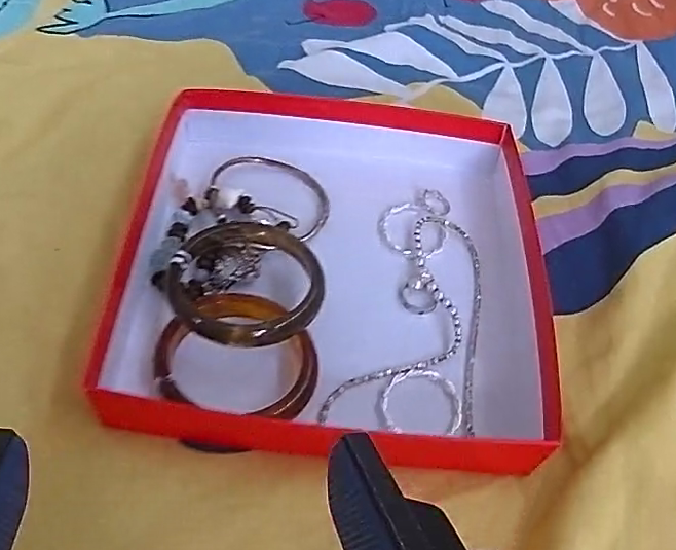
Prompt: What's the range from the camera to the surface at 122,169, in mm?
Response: 364 millimeters

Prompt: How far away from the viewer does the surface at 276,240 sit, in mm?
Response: 326 millimeters

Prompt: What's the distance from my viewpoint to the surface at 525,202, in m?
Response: 0.339 meters

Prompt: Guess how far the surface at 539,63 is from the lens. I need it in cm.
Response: 48.4 centimeters

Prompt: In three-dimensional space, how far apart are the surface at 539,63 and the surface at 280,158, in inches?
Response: 9.8 inches

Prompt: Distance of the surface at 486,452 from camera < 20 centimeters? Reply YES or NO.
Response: NO

